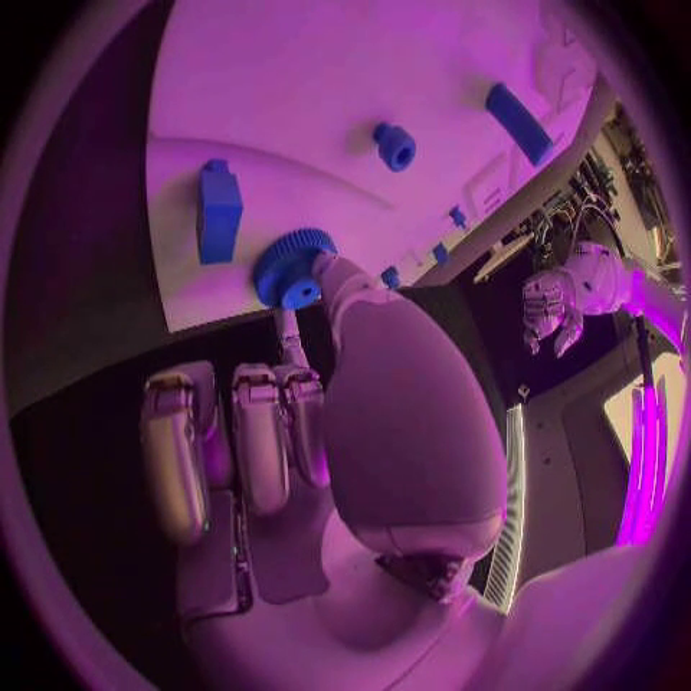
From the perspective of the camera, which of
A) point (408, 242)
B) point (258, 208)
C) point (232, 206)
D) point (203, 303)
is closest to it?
point (232, 206)

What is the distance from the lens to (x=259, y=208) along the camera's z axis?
7.8cm

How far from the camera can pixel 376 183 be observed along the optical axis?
0.09 metres

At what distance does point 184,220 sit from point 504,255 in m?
1.69

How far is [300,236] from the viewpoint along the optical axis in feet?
0.34

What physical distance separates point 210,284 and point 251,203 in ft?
0.17

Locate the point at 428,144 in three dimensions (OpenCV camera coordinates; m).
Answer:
(0.047, -0.084, 0.075)

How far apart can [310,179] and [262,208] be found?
25 mm

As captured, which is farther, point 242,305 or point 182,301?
point 242,305

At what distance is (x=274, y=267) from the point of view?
104 mm

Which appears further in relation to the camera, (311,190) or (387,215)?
(387,215)

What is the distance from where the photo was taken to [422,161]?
8.8 centimetres

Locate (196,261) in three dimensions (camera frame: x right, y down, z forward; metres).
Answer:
(-0.073, -0.034, 0.080)

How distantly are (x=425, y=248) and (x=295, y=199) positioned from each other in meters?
0.21

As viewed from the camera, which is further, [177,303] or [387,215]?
[387,215]

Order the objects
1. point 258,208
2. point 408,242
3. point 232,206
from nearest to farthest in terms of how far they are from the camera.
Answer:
point 232,206 → point 258,208 → point 408,242

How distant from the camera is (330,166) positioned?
0.07 m

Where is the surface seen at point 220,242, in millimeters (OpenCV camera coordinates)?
(-40, -28, 55)

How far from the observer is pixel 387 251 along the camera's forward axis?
0.19 m

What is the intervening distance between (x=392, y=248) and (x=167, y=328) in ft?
0.69

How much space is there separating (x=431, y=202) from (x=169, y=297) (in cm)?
20.3

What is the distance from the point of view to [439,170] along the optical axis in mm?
103

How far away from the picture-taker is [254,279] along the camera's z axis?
0.391 ft
